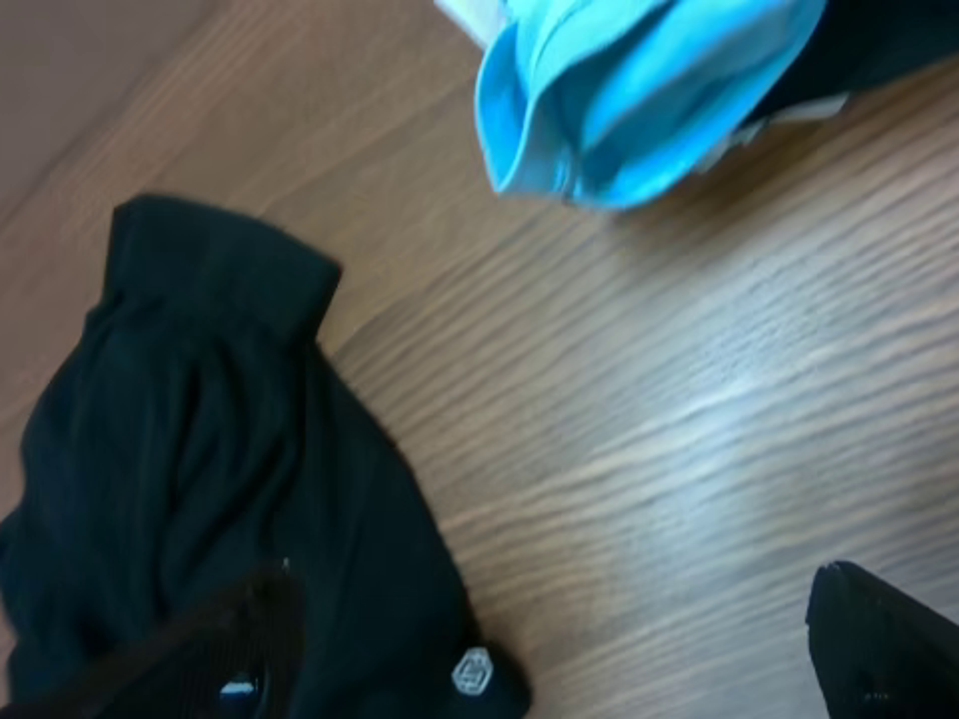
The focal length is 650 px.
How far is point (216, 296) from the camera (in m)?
0.40
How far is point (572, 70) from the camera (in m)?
0.17
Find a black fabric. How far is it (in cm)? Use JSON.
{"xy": [216, 468], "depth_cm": 39.5}
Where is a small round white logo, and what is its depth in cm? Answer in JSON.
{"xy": [474, 668], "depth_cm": 30.0}
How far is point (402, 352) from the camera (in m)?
0.36
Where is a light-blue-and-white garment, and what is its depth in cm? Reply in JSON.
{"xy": [622, 80], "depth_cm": 17.8}
